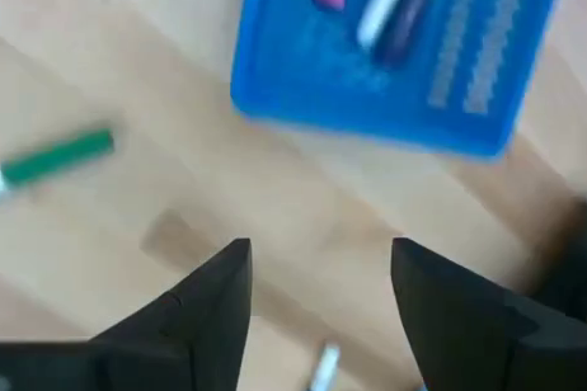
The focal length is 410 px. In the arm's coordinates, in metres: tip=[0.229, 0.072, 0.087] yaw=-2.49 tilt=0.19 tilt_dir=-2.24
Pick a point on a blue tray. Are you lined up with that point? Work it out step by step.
Blue tray: pixel (408, 65)
Going straight down, the gripper lands at: (267, 155)
Error right in the image ≈ 0.071 m
Error up in the image ≈ 0.042 m
Image right, in the arm's axes = (cos(yaw), sin(yaw)) = (cos(-2.49), sin(-2.49)) = (-0.795, -0.606)
Image up, in the arm's axes = (-sin(yaw), cos(yaw)) = (0.606, -0.795)
Move = error right × image right + error up × image up = 0.071 × (-0.795, -0.606) + 0.042 × (0.606, -0.795) = (-0.031, -0.076) m
New position = tip + move = (0.229, 0.072) + (-0.031, -0.076) = (0.198, -0.004) m
Distance to move = √((-0.031)² + (-0.076)²) = 0.082 m
Lined up (within 0.02 m)? 0.082 ≥ 0.02, so no
